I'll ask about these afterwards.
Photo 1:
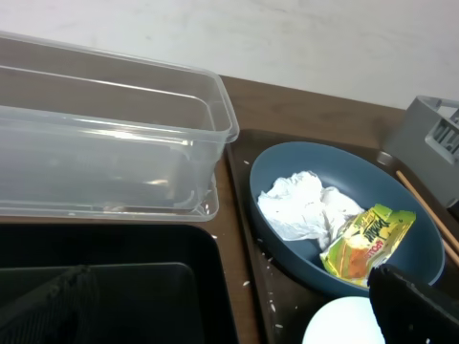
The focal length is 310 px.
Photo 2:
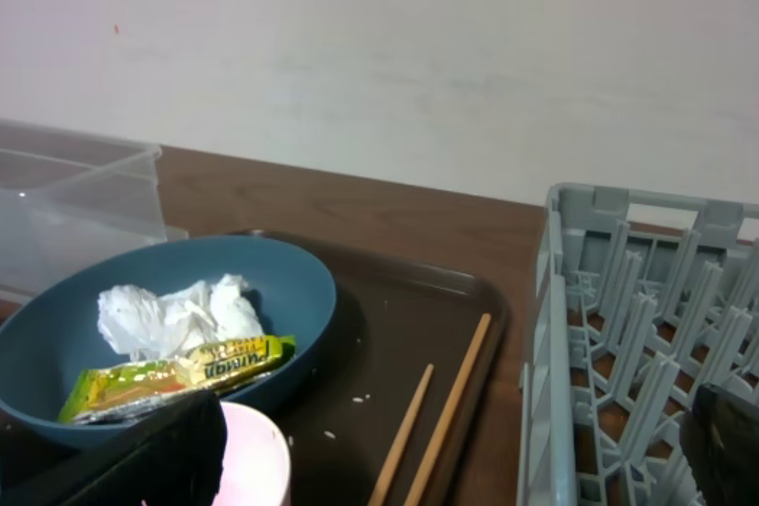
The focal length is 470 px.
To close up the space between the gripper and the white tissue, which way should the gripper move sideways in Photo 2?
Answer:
left
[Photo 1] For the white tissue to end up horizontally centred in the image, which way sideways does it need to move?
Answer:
left
